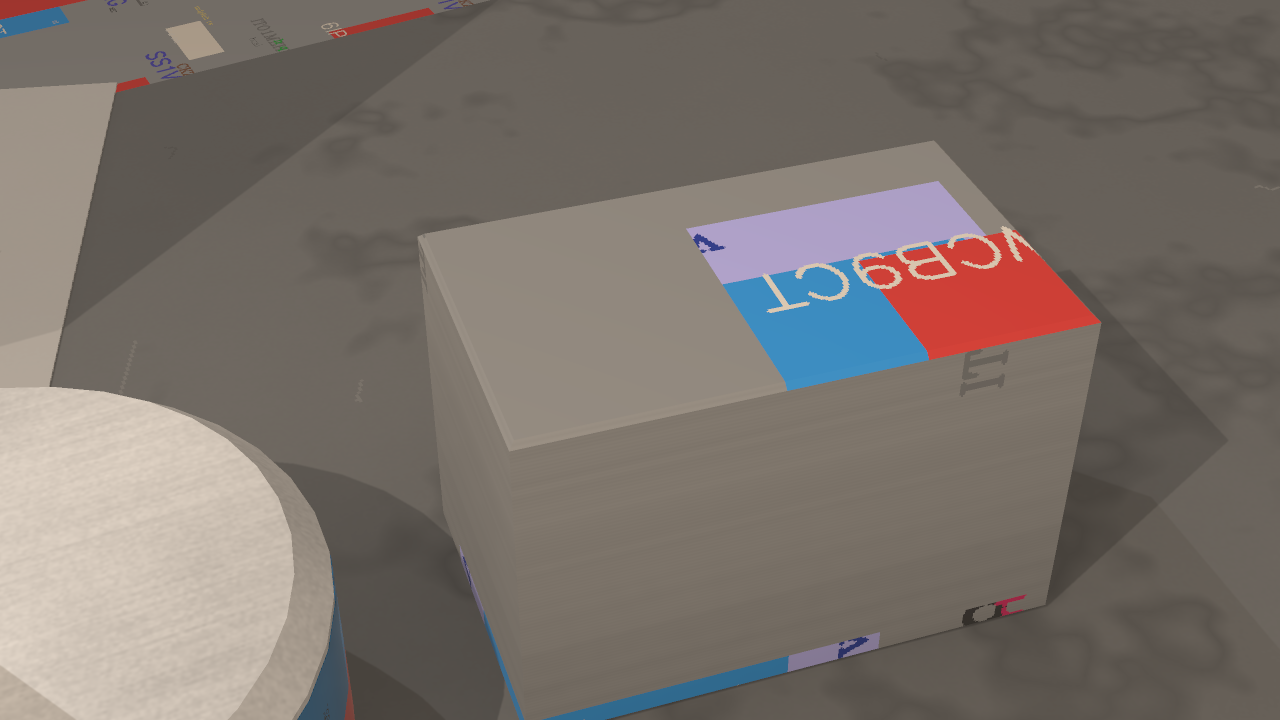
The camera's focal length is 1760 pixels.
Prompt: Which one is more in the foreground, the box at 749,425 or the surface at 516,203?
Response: the box at 749,425

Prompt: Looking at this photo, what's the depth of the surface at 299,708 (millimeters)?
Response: 188 mm

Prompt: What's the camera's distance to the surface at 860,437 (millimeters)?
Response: 211 mm

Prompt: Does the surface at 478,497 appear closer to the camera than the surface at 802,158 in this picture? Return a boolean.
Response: true

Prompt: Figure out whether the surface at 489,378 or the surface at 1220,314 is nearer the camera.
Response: the surface at 489,378

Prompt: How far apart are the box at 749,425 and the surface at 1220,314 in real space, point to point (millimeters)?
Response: 128 mm

